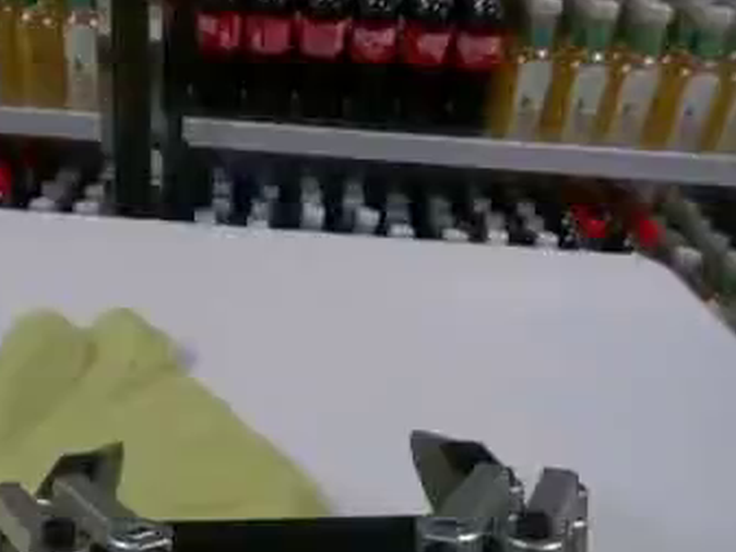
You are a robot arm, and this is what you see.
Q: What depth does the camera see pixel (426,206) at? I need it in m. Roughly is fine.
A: Maybe 1.23 m.
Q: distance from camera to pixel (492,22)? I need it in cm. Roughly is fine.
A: 102 cm, roughly.
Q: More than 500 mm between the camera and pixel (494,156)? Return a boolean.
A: true
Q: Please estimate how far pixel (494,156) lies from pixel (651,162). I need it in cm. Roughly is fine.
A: They're about 22 cm apart.
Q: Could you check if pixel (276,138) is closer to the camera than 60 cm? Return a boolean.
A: false
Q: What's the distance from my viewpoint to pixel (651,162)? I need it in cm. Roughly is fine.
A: Pixel (651,162) sits about 108 cm away.
